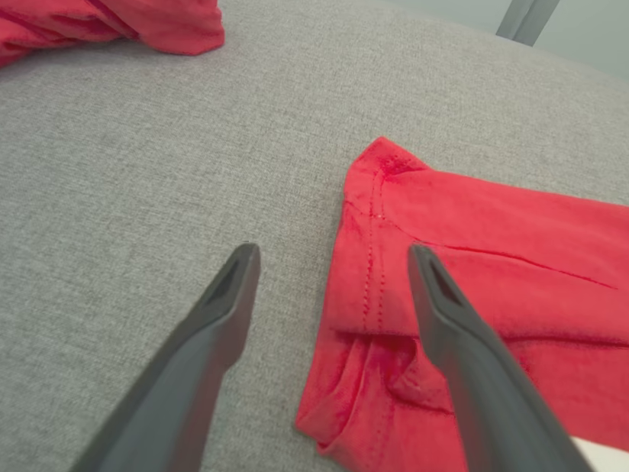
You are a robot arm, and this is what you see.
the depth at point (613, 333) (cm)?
approx. 12.6 centimetres
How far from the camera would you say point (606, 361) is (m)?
approx. 0.123 metres
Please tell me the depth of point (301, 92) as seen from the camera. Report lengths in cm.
approx. 21.5 centimetres
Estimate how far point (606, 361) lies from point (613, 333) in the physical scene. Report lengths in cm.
approx. 1.0 centimetres
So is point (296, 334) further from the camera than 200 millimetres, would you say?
no
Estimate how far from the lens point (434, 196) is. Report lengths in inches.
approx. 6.4 inches
